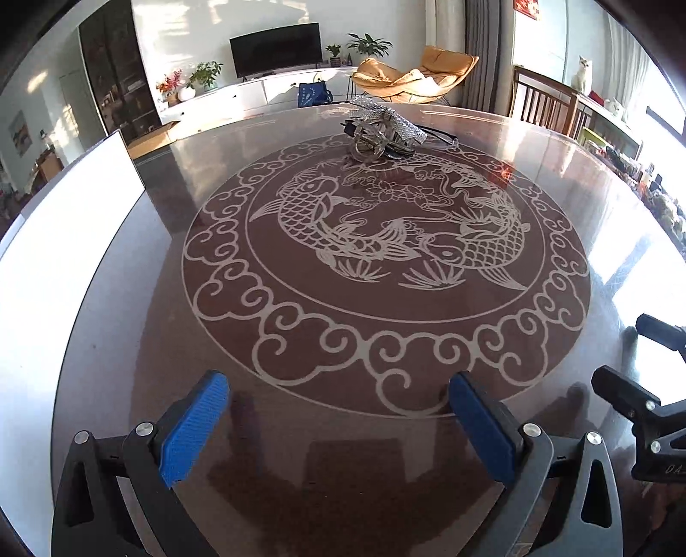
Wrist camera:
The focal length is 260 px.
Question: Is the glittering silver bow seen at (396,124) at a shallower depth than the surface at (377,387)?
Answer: no

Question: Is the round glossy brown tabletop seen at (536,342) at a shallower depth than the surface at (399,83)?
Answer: yes

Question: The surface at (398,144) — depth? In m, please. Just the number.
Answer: 0.226

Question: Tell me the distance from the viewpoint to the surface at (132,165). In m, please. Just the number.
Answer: 0.242

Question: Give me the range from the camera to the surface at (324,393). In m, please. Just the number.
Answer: 0.113

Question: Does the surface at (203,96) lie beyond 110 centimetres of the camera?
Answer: yes

